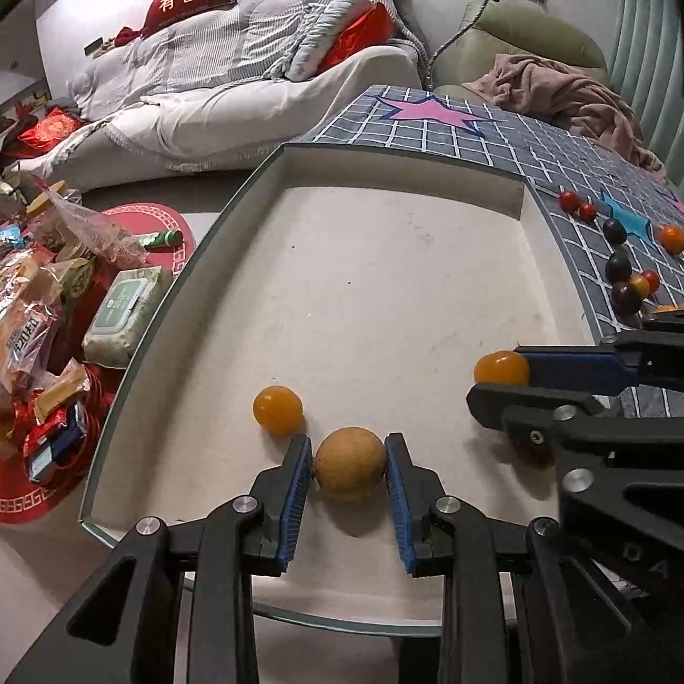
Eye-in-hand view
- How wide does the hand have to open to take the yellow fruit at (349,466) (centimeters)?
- 2.4 centimeters
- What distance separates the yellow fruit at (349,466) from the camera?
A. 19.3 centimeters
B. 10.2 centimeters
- B
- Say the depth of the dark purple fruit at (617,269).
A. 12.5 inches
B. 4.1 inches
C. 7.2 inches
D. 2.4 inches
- C
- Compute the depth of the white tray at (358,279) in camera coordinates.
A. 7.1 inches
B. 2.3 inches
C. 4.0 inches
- A
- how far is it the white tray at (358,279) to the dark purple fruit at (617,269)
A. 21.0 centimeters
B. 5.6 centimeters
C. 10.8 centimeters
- A
